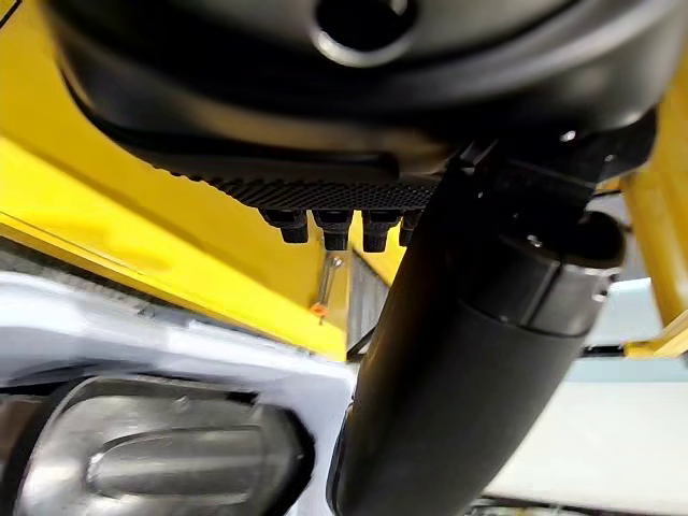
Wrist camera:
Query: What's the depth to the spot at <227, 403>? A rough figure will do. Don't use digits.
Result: thirty centimetres
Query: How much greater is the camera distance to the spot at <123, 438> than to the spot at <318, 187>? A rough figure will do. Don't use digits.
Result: fifteen centimetres
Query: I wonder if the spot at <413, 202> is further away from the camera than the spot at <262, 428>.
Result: no
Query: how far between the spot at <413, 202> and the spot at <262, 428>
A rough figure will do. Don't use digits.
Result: thirty-one centimetres
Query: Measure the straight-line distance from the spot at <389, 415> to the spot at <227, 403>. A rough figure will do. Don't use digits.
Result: twenty-eight centimetres
